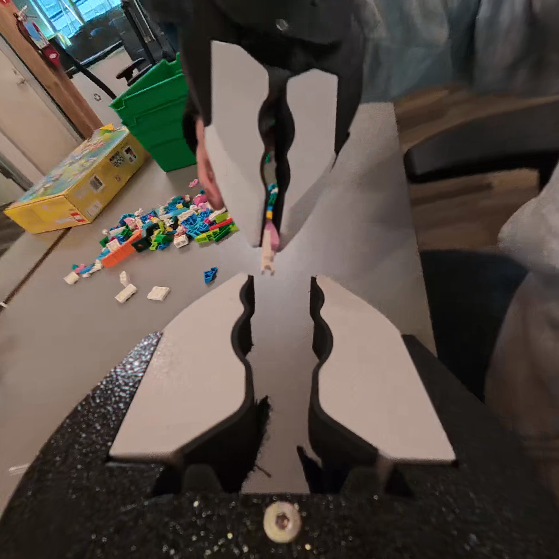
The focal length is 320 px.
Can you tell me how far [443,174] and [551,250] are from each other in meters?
0.223

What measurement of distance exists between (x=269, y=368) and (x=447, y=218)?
49.72 inches

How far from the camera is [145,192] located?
58.5 centimetres

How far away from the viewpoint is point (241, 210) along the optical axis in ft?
0.482

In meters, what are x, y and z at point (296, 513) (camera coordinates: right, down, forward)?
(0.003, 0.038, 0.048)

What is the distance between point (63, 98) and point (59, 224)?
3446mm

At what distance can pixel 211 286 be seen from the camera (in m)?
0.333

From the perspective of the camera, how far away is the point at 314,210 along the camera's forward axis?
357 mm

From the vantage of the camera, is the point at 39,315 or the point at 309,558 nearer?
the point at 309,558

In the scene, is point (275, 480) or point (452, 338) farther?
point (452, 338)

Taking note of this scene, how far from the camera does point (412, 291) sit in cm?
24.0

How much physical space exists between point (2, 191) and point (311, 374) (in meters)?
5.300

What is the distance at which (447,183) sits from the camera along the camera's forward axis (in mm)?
1413

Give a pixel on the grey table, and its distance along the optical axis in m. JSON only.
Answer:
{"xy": [72, 353], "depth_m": 0.341}

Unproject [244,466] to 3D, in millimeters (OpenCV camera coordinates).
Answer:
(-22, 120, 195)

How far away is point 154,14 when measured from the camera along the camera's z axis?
1.212 m

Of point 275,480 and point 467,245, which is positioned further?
point 467,245

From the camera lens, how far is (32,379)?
0.337 metres

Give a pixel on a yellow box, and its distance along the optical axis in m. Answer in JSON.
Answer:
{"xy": [77, 185], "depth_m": 0.564}
